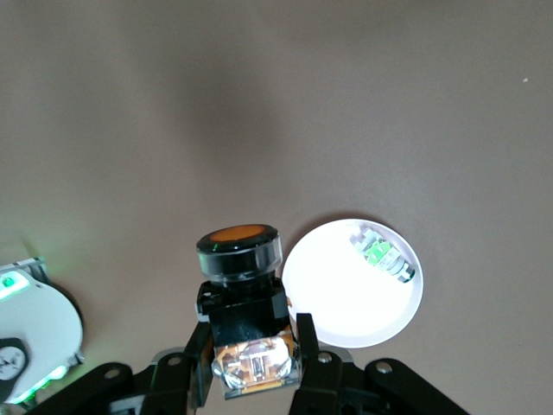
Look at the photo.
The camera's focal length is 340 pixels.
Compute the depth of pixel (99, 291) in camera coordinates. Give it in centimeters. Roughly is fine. Pixel (99, 291) sits about 51 centimeters away.
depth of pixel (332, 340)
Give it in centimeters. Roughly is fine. It's about 47 centimeters away.
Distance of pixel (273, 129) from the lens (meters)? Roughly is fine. Estimated at 0.43 meters.
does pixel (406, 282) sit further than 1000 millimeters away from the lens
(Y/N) N.
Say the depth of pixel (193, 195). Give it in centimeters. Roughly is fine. 46 centimeters or so.
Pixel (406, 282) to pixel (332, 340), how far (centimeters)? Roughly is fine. Straight line: 13 centimeters.
